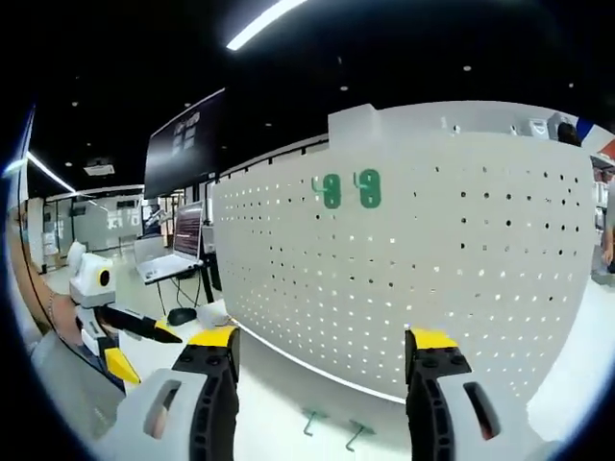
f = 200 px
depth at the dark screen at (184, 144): 61.9 centimetres
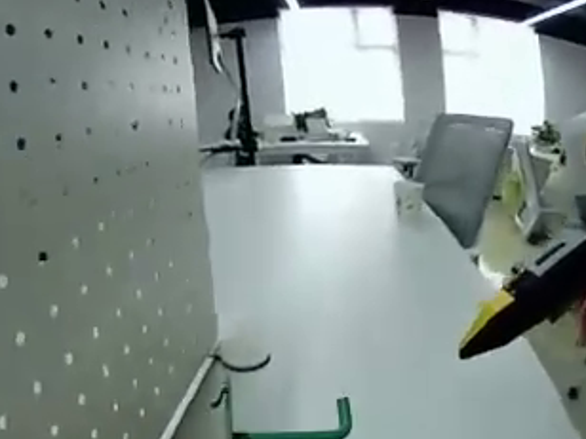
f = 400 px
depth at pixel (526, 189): 218.3 centimetres
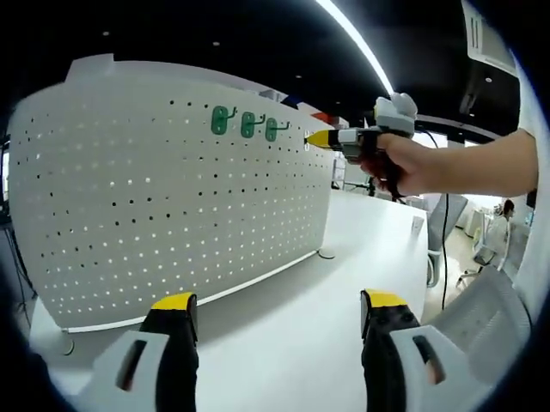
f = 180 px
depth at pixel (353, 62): 209.8 centimetres
